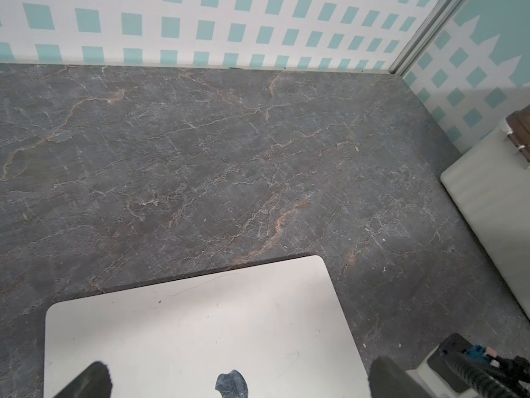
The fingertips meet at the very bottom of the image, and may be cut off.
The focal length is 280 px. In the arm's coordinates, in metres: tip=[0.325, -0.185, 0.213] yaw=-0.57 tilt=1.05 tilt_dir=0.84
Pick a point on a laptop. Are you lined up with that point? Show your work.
Laptop: at (227, 352)
Where the gripper would land if it went straight down: (178, 397)
Offset right in the picture: about 0.044 m
Offset up in the picture: about 0.037 m
Picture right, in the arm's axes = (cos(yaw), sin(yaw)) = (cos(-0.57), sin(-0.57)) = (0.842, -0.540)
Picture up, in the arm's axes = (-sin(yaw), cos(yaw)) = (0.540, 0.842)
Move = offset right * picture right + offset up * picture up = 0.044 * (0.842, -0.540) + 0.037 * (0.540, 0.842) = (0.057, 0.007) m
Goal = tip + move = (0.325, -0.185) + (0.057, 0.007) = (0.382, -0.178) m
Distance to move = sqrt(0.057^2 + 0.007^2) = 0.057 m
Lined up (within 0.02 m)? 0.057 >= 0.02, so no
